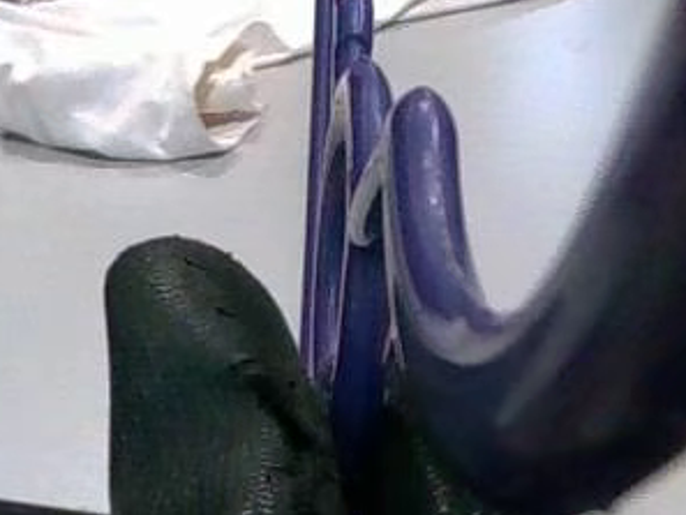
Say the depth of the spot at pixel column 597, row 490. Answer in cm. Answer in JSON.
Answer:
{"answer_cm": 6.4}
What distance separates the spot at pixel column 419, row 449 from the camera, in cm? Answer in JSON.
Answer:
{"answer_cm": 7.2}
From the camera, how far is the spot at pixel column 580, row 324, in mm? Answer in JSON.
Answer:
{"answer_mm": 60}
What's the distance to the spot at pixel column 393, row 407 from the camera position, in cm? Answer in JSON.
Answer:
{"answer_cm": 8.0}
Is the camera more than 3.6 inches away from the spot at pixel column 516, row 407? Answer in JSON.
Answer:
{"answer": false}
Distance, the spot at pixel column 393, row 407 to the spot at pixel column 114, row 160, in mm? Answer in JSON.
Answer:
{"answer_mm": 373}
